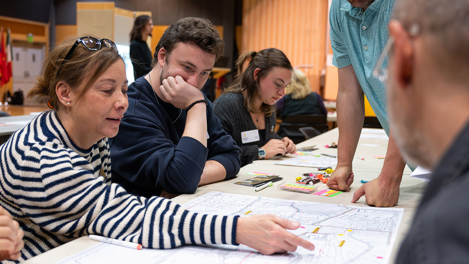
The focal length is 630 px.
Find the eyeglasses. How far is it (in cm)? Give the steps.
Pixel: (88, 45)
Edge pixels: (55, 74), (109, 39)
Apparent span = sqrt((109 - 55)**2 + (74 - 39)**2) = 64 px
Real span ~ 15.4 cm
Depth = focal length * real span / apparent span = 630 * 15.4 / 64 = 151.6 cm
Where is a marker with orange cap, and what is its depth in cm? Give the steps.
Pixel: (116, 242)
Edge pixels: (89, 236), (142, 247)
Apparent span = sqrt((142 - 89)**2 + (247 - 236)**2) = 54 px
Real span ~ 11.3 cm
Depth = focal length * real span / apparent span = 630 * 11.3 / 54 = 131.8 cm
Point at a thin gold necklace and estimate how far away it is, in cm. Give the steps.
Pixel: (157, 97)
Edge pixels: (148, 74), (177, 119)
Apparent span = sqrt((177 - 148)**2 + (119 - 74)**2) = 54 px
Real span ~ 16.5 cm
Depth = focal length * real span / apparent span = 630 * 16.5 / 54 = 192.5 cm
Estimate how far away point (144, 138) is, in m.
1.741
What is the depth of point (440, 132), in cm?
96.9
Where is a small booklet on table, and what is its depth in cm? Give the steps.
Pixel: (259, 180)
Edge pixels: (234, 184), (283, 178)
Apparent span = sqrt((283 - 234)**2 + (184 - 178)**2) = 49 px
Real span ~ 14.4 cm
Depth = focal length * real span / apparent span = 630 * 14.4 / 49 = 185.1 cm
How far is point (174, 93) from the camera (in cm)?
181.4
